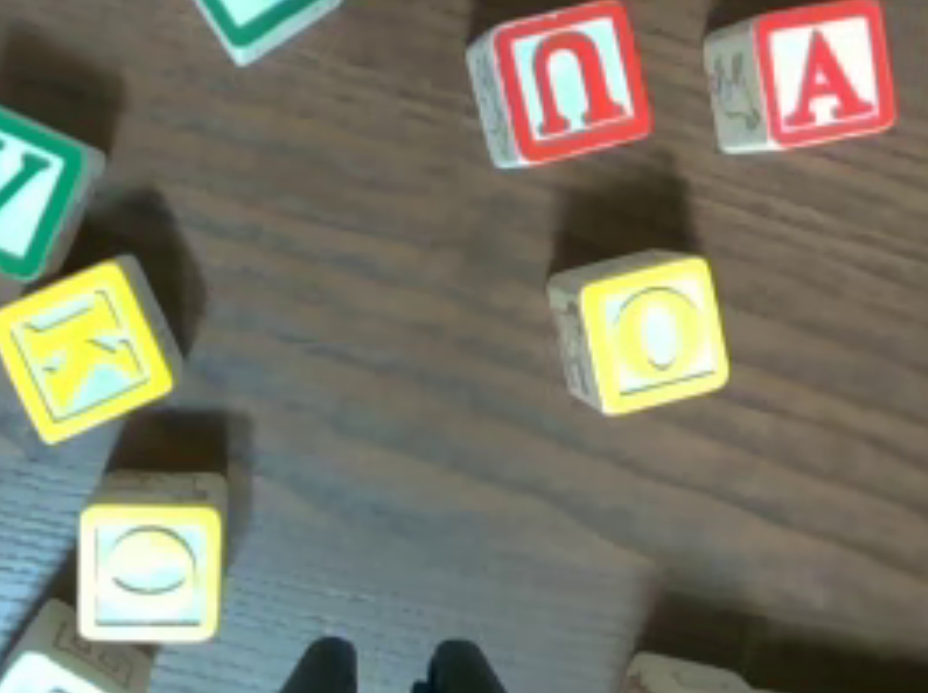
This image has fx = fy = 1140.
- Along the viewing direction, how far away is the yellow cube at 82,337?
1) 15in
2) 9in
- 2) 9in
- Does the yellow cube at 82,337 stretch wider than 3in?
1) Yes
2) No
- 2) No
